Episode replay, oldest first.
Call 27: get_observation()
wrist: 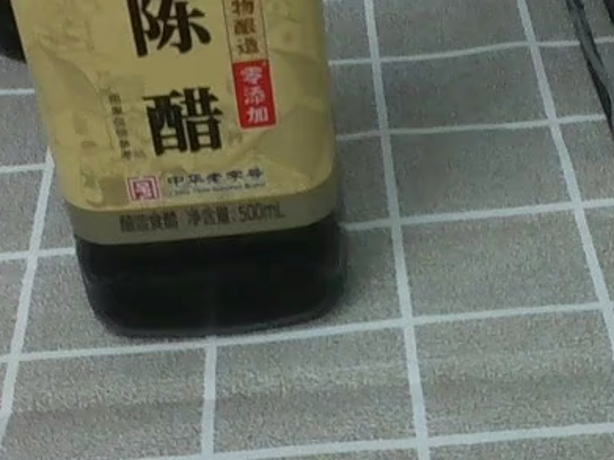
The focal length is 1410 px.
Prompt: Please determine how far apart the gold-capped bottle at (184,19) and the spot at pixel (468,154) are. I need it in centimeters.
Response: 13.3 centimeters.

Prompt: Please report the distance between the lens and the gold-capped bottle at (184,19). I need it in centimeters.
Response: 27.9 centimeters.

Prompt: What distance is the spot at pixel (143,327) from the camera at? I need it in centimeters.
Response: 34.0 centimeters.

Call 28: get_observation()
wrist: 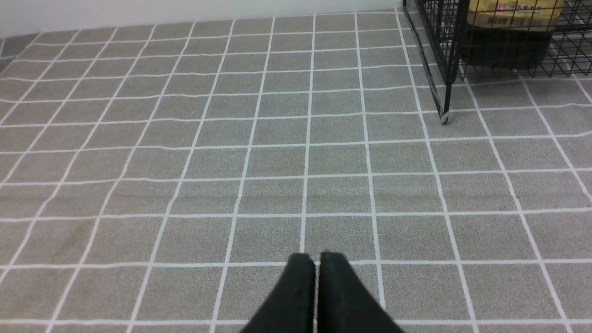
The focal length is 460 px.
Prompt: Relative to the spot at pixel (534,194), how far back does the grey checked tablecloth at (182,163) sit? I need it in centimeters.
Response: 5.5 centimeters.

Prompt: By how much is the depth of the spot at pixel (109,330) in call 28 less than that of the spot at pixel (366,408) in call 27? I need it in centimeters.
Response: 6.0 centimeters.

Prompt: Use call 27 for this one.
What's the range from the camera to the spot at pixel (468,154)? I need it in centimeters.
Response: 39.1 centimeters.

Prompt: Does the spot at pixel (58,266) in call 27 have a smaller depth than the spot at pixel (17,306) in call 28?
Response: No.

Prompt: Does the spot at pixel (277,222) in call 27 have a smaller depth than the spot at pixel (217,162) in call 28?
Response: Yes.

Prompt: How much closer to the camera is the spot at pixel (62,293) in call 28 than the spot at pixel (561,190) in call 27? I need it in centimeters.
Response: 9.4 centimeters.

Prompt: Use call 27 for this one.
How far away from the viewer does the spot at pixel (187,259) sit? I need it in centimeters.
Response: 32.1 centimeters.

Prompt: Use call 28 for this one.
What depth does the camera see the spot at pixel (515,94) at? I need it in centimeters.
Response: 39.7 centimeters.

